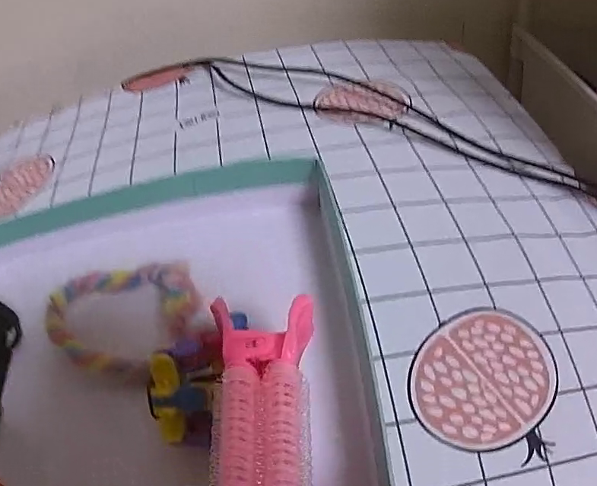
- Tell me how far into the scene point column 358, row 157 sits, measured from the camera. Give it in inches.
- 11.0 inches
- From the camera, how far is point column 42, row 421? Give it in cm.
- 17.3 centimetres
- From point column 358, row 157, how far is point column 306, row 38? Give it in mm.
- 218 millimetres
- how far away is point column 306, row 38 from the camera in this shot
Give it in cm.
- 43.5 centimetres
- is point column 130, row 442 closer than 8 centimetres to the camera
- no
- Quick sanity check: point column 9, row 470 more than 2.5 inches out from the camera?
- yes
